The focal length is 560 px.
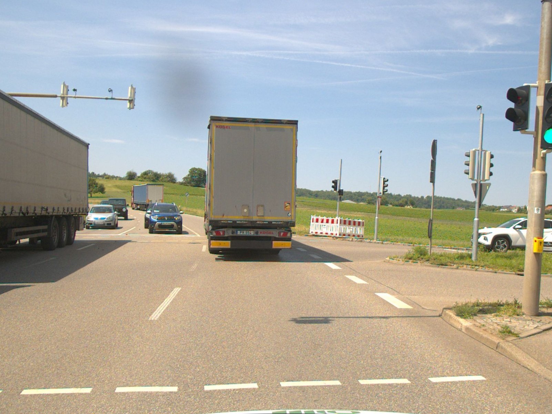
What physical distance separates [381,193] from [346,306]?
2094cm

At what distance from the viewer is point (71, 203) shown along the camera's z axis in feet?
67.4

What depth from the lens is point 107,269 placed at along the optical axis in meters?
13.7

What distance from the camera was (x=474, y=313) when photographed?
7550 millimetres

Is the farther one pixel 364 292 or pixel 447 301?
pixel 364 292

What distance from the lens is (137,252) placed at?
1923cm

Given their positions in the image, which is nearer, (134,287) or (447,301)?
(447,301)

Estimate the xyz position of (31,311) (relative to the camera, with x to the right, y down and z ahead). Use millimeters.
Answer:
(-3643, 1476, 8369)

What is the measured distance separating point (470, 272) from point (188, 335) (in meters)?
10.5

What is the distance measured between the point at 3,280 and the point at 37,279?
2.52 ft

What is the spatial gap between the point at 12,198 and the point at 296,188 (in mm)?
7358

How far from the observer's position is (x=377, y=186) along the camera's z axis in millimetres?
29383

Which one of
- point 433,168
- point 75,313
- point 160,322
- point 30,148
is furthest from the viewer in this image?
point 433,168

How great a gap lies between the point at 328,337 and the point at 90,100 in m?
18.5

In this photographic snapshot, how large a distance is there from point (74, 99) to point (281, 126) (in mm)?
10779

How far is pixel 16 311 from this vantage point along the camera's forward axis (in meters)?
8.24

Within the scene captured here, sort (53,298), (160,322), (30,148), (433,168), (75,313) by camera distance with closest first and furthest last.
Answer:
(160,322)
(75,313)
(53,298)
(30,148)
(433,168)

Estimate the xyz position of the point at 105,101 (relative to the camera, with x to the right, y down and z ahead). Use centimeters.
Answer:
(-688, -406, 2252)

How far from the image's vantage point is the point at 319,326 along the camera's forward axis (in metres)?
7.40

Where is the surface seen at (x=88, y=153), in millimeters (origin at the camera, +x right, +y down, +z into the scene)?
(-7931, -2147, 23653)

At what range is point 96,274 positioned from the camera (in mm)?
12910

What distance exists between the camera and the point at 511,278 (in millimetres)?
13814
